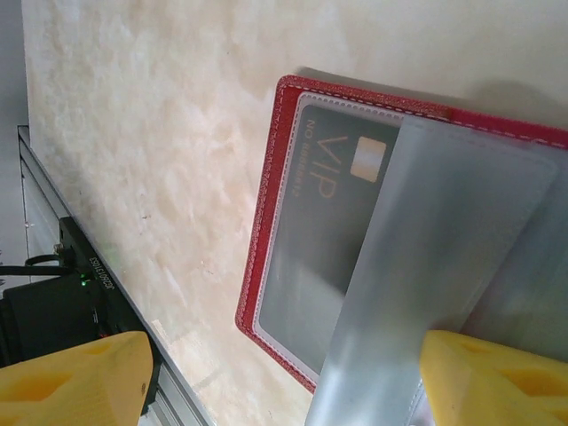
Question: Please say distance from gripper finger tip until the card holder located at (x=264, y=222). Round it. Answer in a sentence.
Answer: The card holder located at (x=264, y=222) sits 0.05 m from the gripper's fingertips.

